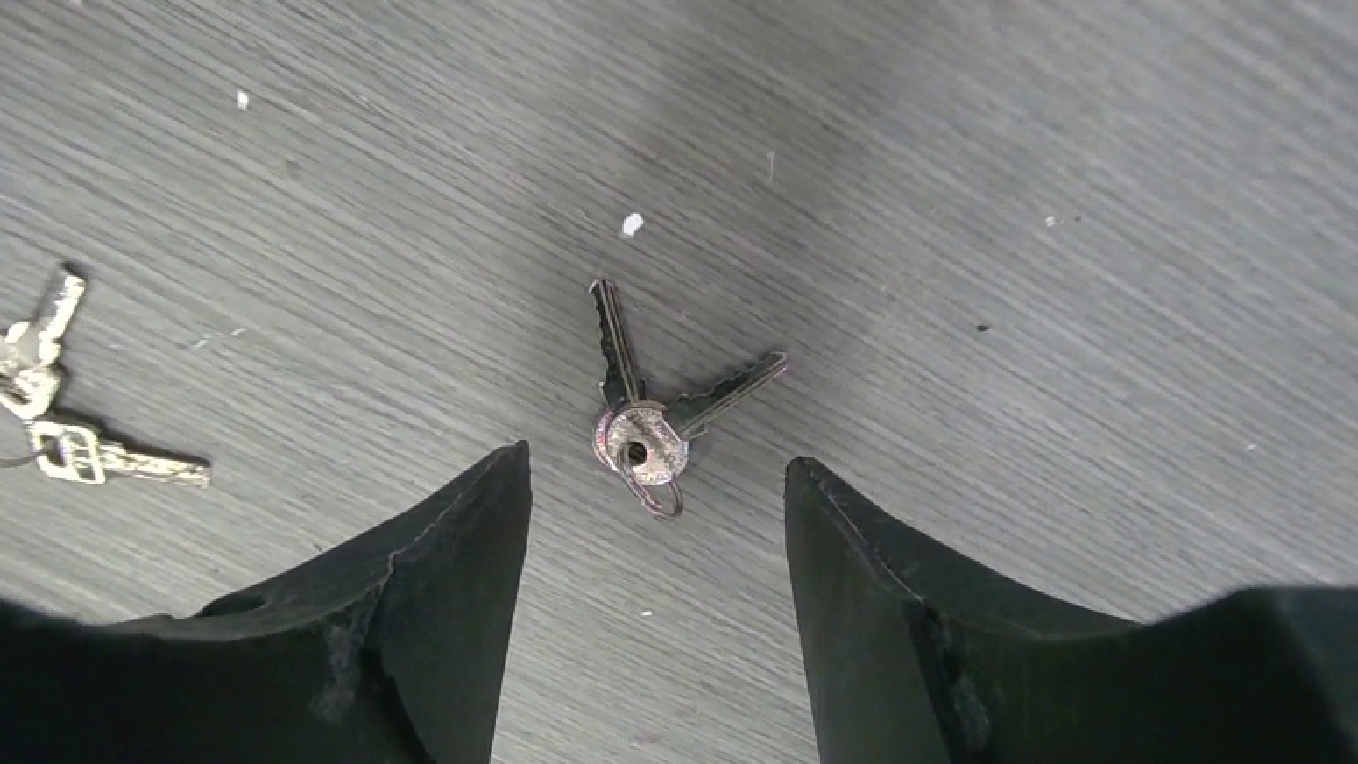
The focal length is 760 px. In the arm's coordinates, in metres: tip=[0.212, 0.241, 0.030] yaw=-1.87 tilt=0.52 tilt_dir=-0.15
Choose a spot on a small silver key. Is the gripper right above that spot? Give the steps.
Small silver key: at (18, 358)
Going straight down, the gripper lands at: (658, 426)
Error right in the picture ~ -0.147 m
Error up in the picture ~ 0.013 m
Picture right, in the arm's axes = (cos(yaw), sin(yaw)) = (cos(-1.87), sin(-1.87)) = (-0.295, -0.956)
Picture up, in the arm's axes = (-sin(yaw), cos(yaw)) = (0.956, -0.295)
Move = error right * picture right + error up * picture up = -0.147 * (-0.295, -0.956) + 0.013 * (0.956, -0.295) = (0.056, 0.137) m
New position = tip + move = (0.212, 0.241) + (0.056, 0.137) = (0.268, 0.378) m
Distance to move = sqrt(0.056**2 + 0.137**2) = 0.148 m
Lined up (within 0.02 m)? 0.148 >= 0.02, so no
